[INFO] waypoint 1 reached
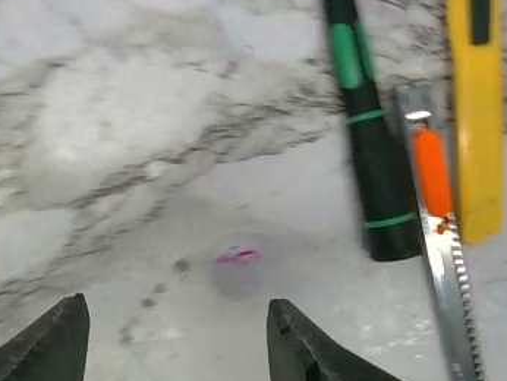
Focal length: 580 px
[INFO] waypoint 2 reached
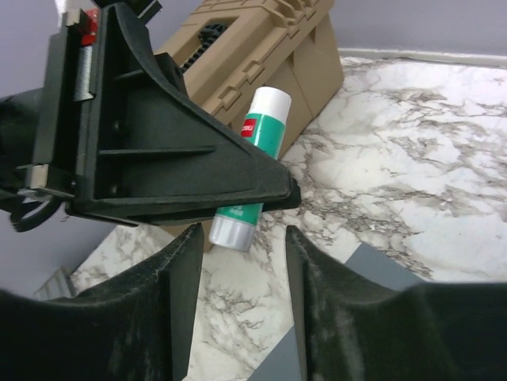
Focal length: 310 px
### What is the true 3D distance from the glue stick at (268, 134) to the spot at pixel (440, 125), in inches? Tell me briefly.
Roughly 15.4 inches in a straight line.

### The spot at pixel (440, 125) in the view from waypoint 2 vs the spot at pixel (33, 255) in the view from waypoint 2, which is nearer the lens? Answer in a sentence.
The spot at pixel (440, 125) in the view from waypoint 2 sits closer.

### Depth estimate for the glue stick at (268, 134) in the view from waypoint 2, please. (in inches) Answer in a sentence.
The glue stick at (268, 134) in the view from waypoint 2 sits about 5.8 inches away.

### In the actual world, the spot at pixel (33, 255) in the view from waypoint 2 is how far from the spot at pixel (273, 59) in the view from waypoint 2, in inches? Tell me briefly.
Best guess: 24.5 inches.

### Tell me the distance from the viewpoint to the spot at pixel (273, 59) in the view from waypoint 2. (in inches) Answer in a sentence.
It's roughly 16.5 inches from the lens.

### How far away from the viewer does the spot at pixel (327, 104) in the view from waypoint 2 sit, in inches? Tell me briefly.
Maybe 22.6 inches.

